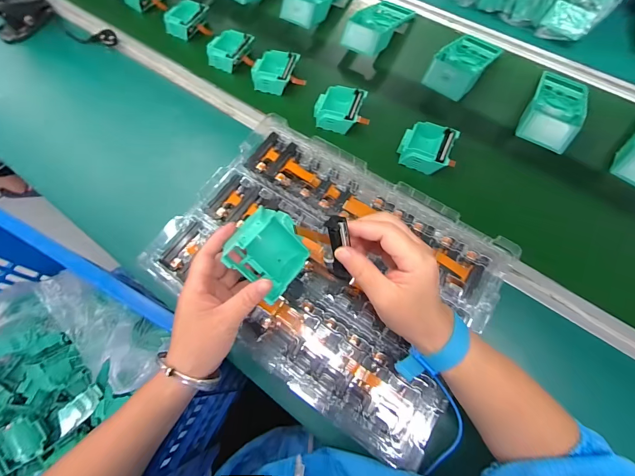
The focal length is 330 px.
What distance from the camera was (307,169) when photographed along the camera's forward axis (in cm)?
46.8

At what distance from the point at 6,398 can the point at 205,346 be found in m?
0.593

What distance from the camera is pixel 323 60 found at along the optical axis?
65.6 centimetres

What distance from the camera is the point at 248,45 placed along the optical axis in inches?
25.05

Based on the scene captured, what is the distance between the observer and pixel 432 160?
0.505m

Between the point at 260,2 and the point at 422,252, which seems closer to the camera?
the point at 422,252

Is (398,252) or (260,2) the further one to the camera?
(260,2)

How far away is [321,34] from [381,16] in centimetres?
13.1

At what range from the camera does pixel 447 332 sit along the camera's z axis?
29.0cm

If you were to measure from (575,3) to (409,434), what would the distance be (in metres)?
0.824

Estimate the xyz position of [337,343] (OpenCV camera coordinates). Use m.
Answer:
(0.025, 0.121, 0.390)

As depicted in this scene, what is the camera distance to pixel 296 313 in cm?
40.2

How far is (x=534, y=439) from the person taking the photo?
0.292 meters

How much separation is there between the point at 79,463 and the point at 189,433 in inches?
9.19

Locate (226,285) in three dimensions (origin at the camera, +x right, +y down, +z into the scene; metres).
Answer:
(-0.098, 0.050, 0.364)

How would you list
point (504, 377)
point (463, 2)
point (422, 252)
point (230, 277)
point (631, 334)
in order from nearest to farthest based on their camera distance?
point (422, 252) → point (504, 377) → point (230, 277) → point (631, 334) → point (463, 2)

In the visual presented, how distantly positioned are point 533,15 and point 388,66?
32.1cm

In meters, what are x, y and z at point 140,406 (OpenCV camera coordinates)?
(-0.154, 0.147, 0.302)

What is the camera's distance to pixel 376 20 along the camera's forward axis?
645mm

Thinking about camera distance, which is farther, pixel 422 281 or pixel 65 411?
pixel 65 411

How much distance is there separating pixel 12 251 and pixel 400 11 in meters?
0.888

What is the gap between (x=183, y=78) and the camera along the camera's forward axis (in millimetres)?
641

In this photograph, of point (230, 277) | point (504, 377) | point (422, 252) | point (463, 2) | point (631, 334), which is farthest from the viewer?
point (463, 2)
